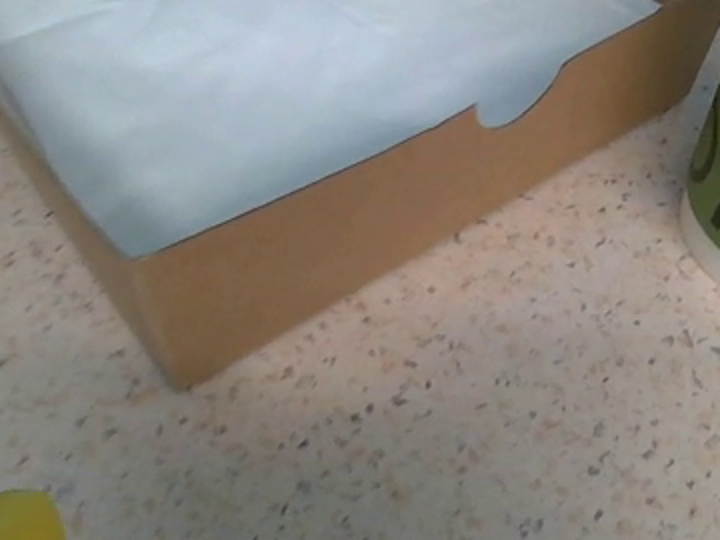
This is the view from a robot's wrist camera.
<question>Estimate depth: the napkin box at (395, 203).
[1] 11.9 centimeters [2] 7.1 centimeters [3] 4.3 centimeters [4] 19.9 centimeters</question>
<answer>4</answer>
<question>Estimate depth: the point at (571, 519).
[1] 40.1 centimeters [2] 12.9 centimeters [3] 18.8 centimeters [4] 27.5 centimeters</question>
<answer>3</answer>
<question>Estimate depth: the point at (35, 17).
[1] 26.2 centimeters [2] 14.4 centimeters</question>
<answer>1</answer>
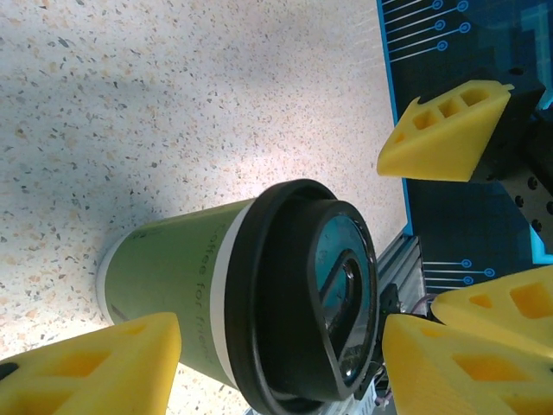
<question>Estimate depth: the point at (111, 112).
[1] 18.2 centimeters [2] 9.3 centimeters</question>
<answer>1</answer>
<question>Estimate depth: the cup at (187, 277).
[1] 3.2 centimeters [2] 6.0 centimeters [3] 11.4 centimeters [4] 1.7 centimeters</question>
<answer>3</answer>
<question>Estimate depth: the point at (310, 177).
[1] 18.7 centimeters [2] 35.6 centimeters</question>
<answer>2</answer>
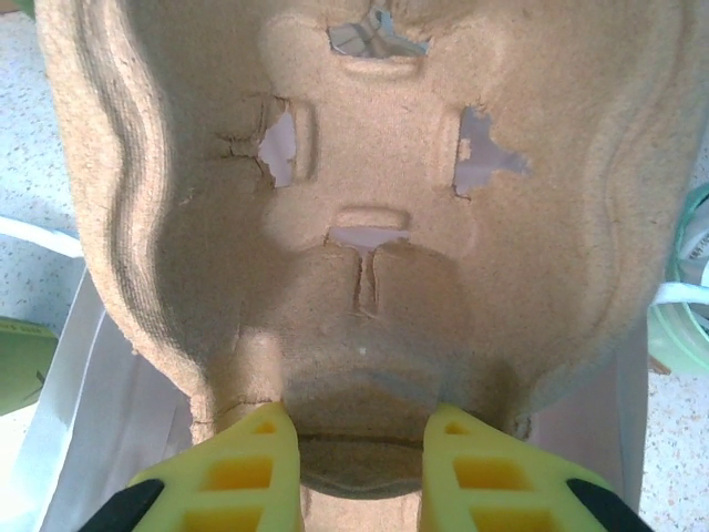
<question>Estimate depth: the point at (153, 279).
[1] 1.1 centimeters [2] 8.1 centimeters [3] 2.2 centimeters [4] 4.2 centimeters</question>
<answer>2</answer>
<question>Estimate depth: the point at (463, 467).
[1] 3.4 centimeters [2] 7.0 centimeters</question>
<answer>2</answer>
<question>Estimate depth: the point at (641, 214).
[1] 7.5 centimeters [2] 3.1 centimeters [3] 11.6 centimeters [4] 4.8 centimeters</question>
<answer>1</answer>
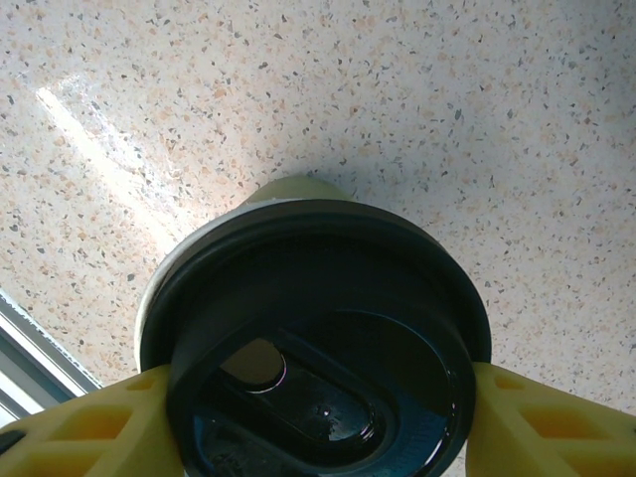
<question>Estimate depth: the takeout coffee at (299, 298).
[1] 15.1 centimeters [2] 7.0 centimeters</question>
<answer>2</answer>
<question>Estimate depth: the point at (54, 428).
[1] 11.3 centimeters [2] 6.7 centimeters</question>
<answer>2</answer>
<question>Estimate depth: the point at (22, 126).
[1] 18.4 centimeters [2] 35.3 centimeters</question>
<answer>1</answer>
